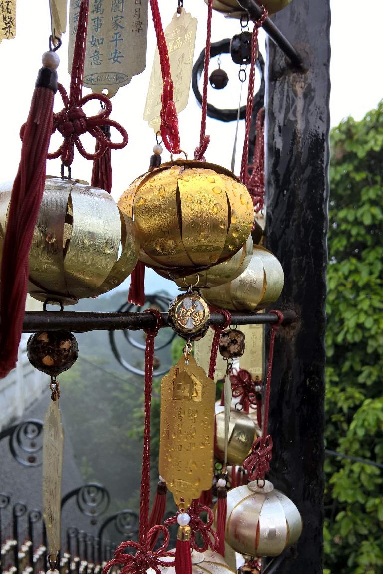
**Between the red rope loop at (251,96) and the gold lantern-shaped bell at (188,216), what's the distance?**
15.8cm

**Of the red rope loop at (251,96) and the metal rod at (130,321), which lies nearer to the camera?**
the metal rod

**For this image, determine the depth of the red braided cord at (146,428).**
36.8cm

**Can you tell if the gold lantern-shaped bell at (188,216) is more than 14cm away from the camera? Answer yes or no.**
yes

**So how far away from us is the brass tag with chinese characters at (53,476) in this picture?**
32.4cm

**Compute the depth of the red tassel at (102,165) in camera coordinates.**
37.7cm

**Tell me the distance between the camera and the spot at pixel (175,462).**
36.9cm

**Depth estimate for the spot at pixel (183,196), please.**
34.0cm

